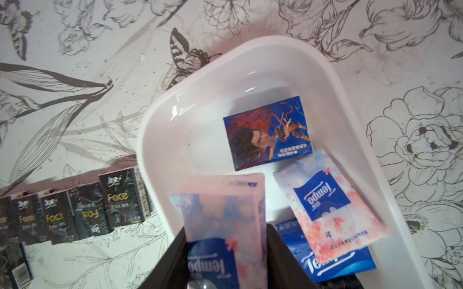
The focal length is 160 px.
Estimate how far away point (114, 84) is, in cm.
20.9
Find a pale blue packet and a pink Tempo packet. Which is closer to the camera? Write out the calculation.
Pale blue packet: pixel (219, 204), depth ≈ 6.8 cm
Pink Tempo packet: pixel (340, 224), depth ≈ 12.5 cm
Comparison: 6.8 < 12.5
Closer: pale blue packet
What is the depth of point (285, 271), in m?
0.06
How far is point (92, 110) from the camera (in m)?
0.22
